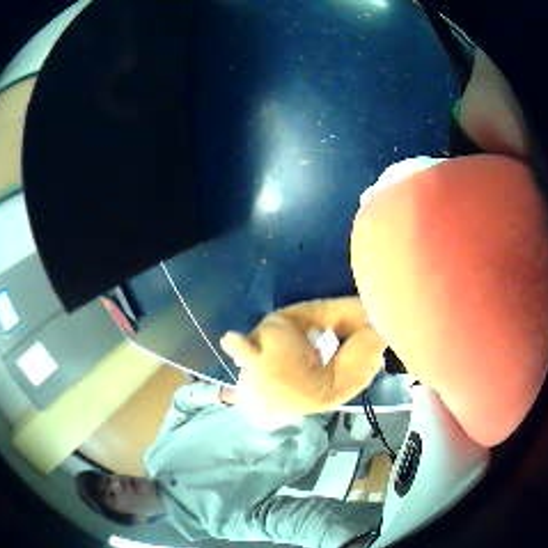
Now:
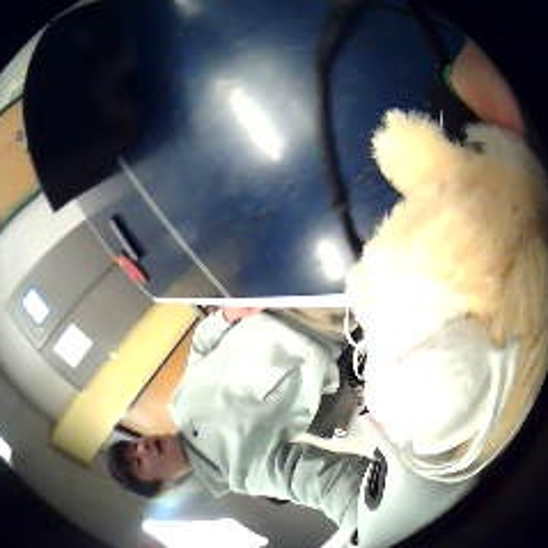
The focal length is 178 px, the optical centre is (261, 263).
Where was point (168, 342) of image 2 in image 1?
[133, 383]
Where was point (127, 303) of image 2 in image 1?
[97, 336]
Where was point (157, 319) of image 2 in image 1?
[124, 358]
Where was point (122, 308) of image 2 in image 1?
[92, 340]
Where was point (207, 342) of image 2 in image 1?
[197, 405]
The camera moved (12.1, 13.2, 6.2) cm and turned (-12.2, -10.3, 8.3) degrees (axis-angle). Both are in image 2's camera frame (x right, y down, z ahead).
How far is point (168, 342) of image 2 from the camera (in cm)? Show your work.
Match in image 1: (133, 383)
Lens distortion: too large to triangulate
Estimated depth ≈ 127.7 cm
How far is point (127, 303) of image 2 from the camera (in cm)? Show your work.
Match in image 1: (97, 336)
Lens distortion: too large to triangulate
Estimated depth ≈ 110.1 cm
